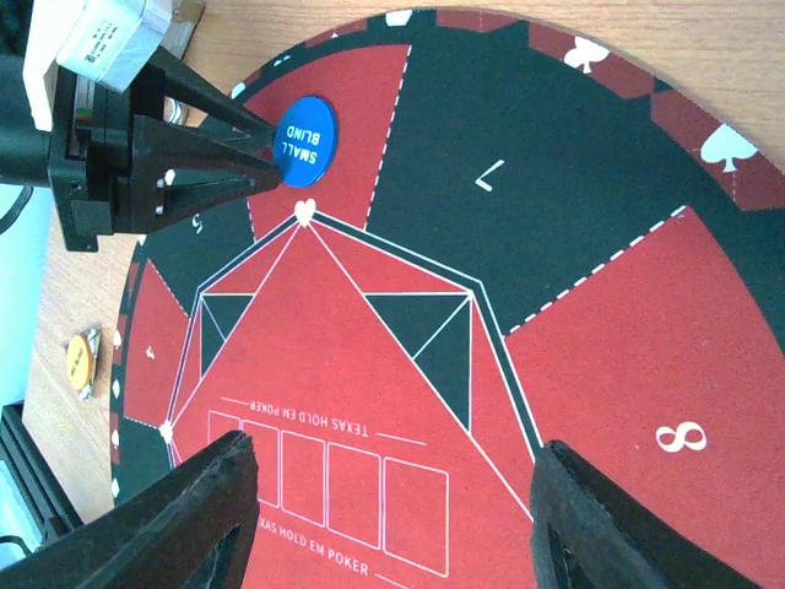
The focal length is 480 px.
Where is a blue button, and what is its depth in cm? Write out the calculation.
Location: (307, 135)
Opposite edges: (291, 185), (319, 99)
Span in the image = √((319 − 291)² + (185 − 99)²) = 90 px
Actual span ≈ 4.8 cm
Depth = focal length × actual span ÷ span in the image = 480 × 4.8 ÷ 90 = 25.6 cm
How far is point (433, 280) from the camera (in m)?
0.21
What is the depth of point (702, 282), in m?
0.15
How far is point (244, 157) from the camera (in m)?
0.24
